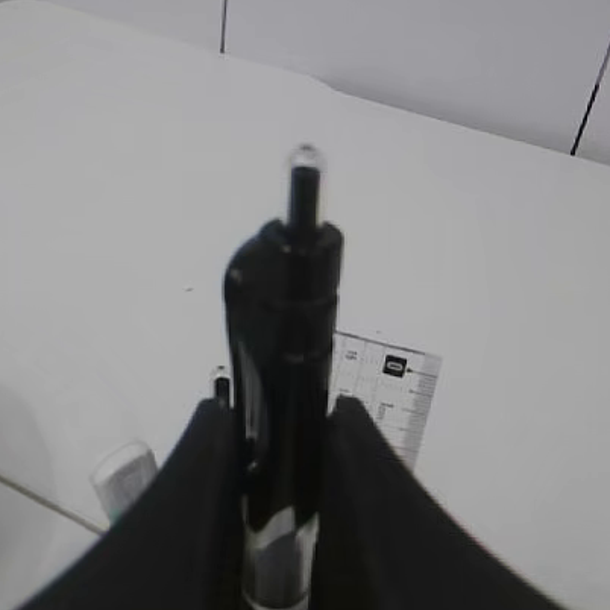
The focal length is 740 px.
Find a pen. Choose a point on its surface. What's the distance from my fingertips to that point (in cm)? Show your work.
Where the fingertips would meet: pixel (274, 419), depth ≈ 12.1 cm
Pen: pixel (284, 273), depth ≈ 9.7 cm
Forward = object depth - fingertip depth = 9.7 - 12.1 = -2.4 cm
Right of the fingertips ≈ 0.2 cm
Down from the fingertips ≈ -2.4 cm
Total distance = sqrt(forward^2 + right^2 + down^2) = sqrt((-2.4)^2 + 0.2^2 + (-2.4)^2) = 3.4 cm
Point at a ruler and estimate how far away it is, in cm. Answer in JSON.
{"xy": [392, 377], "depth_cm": 17.8}
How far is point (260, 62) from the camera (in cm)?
83.9
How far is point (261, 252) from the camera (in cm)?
9.7
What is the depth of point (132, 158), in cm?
60.2
